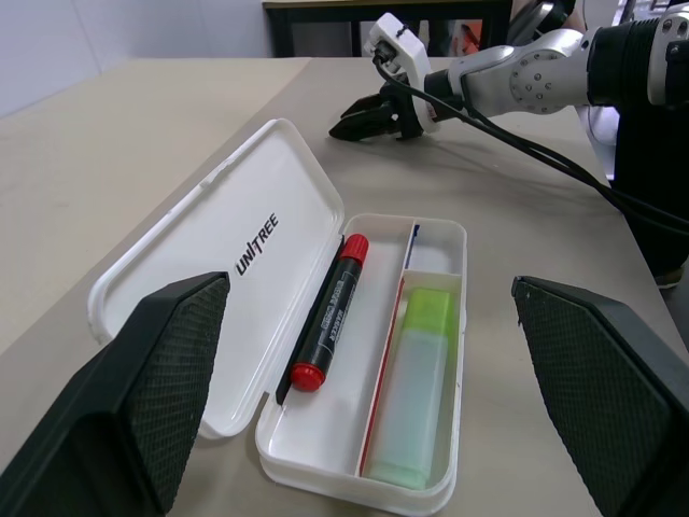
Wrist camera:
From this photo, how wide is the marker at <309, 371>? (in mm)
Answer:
15
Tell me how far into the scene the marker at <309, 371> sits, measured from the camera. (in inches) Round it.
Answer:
8
